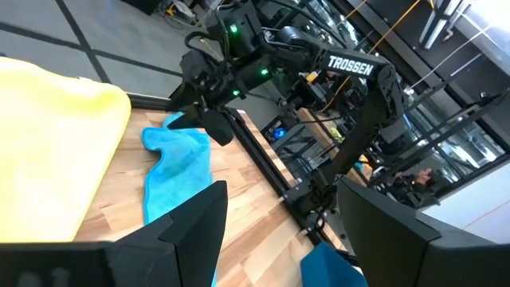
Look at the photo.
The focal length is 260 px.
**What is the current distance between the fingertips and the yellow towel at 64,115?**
~15.5 inches

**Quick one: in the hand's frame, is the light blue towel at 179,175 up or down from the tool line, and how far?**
6.1 inches down

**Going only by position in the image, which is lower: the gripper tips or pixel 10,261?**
pixel 10,261

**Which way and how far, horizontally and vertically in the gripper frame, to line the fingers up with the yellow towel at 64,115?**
11.4 inches left; 1.1 inches down

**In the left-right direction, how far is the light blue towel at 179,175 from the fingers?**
6.0 inches left

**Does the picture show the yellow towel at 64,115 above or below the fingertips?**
above

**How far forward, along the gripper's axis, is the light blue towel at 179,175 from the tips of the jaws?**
~12.8 inches

